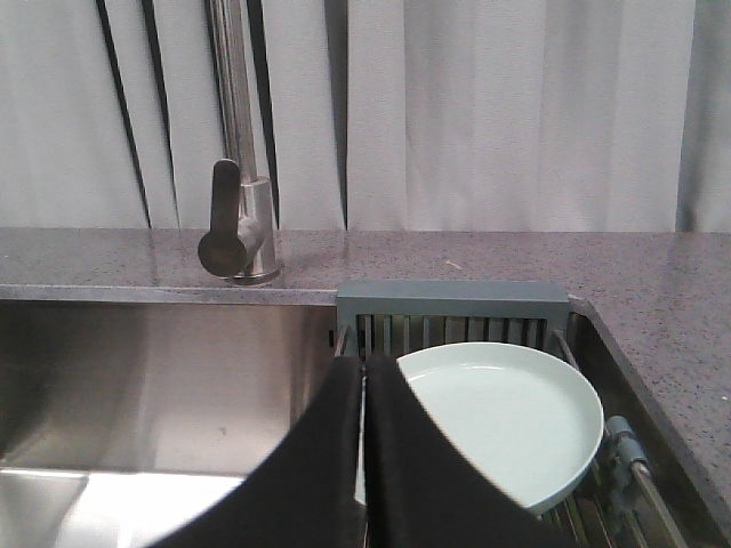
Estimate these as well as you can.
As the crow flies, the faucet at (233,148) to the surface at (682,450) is 39.5 centimetres.
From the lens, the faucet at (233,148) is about 49.6 centimetres away.
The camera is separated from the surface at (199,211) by 69.2 centimetres.
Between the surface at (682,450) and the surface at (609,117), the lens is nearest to the surface at (682,450).
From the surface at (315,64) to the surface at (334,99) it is 4.1 centimetres.
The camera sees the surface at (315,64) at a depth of 60.0 centimetres.
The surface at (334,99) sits 61.7 centimetres from the camera.
